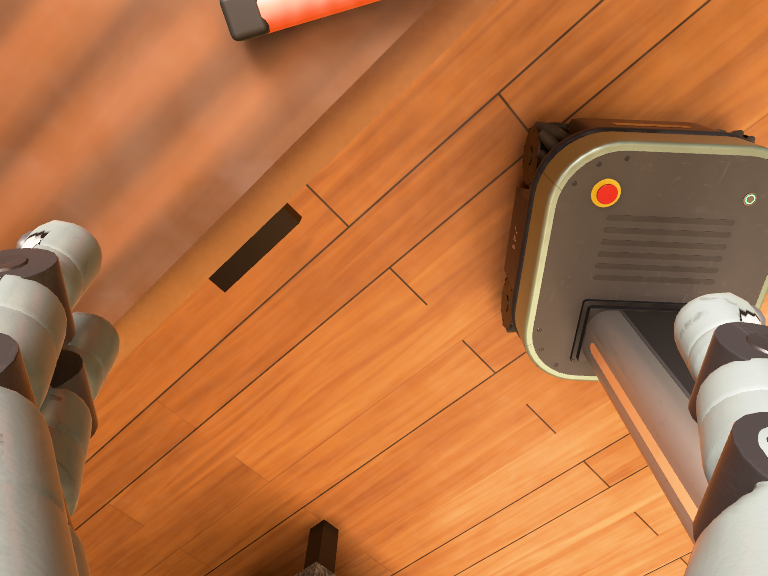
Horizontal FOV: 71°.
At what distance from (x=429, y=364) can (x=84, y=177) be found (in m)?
1.125

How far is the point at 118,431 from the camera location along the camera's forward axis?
1444 mm

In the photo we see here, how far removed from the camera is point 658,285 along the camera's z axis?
0.959 metres

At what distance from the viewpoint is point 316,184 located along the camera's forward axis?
3.743ft

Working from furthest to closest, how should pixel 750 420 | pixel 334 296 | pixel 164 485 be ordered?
pixel 164 485, pixel 334 296, pixel 750 420

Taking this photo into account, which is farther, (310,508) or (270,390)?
(310,508)

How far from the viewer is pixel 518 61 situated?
40.58 inches

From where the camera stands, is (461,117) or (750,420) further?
(461,117)

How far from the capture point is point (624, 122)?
3.301ft

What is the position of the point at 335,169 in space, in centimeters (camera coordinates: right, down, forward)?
(-10.1, -24.6, 112.6)

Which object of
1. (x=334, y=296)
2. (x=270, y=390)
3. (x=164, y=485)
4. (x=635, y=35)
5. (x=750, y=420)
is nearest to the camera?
(x=750, y=420)

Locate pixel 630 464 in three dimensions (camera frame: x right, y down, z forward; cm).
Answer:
(67.0, 48.0, 147.6)

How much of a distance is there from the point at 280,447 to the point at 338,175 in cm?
76.5

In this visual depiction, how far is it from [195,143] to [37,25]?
8.1cm

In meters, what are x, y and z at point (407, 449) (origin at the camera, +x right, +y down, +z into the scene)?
(0.063, 0.435, 1.461)

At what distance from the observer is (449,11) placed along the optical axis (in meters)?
0.273

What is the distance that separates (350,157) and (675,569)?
1.581m

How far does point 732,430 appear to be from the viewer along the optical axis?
3.12 inches

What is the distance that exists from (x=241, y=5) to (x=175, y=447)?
145.1 cm

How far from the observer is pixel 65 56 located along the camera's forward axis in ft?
0.813

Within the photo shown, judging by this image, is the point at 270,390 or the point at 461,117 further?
the point at 270,390

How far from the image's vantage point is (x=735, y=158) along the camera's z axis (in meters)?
0.859

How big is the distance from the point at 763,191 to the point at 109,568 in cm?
196.8
